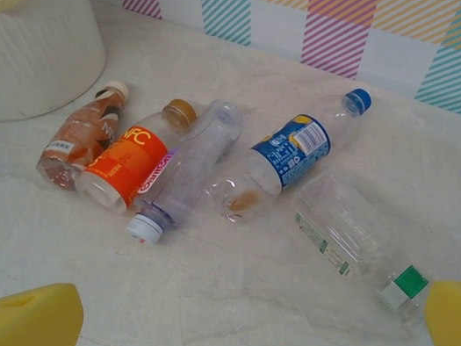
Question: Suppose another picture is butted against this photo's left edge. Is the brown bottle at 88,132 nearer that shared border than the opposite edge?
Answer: yes

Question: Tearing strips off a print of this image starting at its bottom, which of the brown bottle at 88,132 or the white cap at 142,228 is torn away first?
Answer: the white cap

